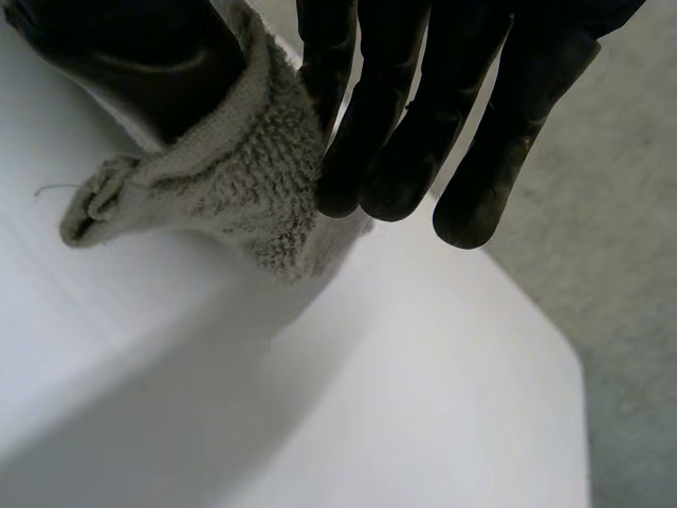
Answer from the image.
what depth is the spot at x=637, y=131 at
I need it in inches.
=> Roughly 20.5 in from the viewpoint.
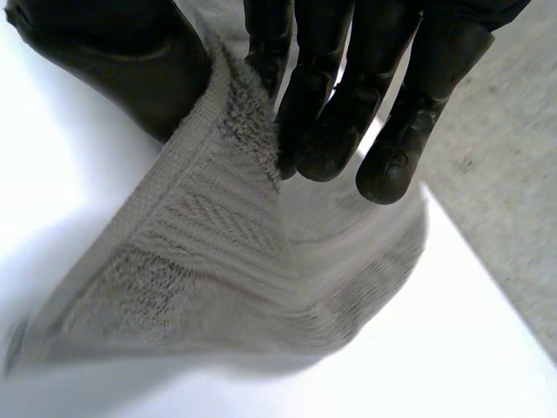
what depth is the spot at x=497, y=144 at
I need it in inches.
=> Roughly 21.3 in from the viewpoint.
